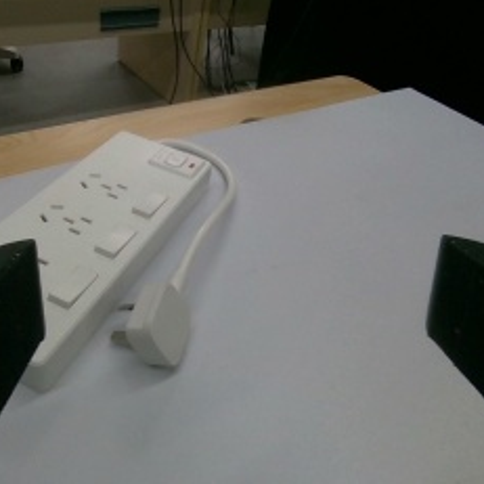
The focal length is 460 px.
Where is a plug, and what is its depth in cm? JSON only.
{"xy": [154, 334], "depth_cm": 22.6}
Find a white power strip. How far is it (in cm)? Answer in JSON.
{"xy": [101, 218], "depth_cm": 29.6}
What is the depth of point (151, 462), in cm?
21.1
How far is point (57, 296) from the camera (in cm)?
24.1
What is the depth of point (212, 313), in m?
0.281
